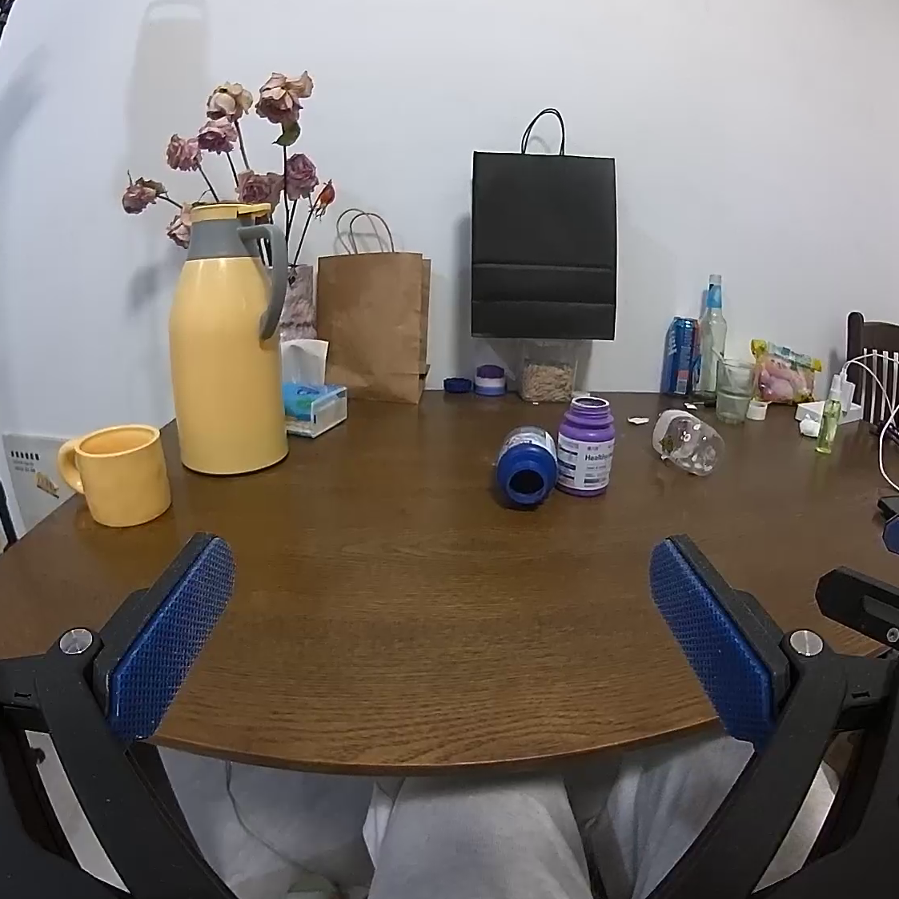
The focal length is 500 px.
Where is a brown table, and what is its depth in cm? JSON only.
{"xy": [444, 605], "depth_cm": 33.6}
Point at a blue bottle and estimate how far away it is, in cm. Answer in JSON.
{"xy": [526, 467], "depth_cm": 47.1}
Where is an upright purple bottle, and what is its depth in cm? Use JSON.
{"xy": [586, 447], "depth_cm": 50.1}
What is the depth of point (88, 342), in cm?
91.9
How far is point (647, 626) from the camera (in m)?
0.304
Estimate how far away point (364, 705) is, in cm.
23.9
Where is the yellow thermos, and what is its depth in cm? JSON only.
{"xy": [228, 349], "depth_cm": 50.0}
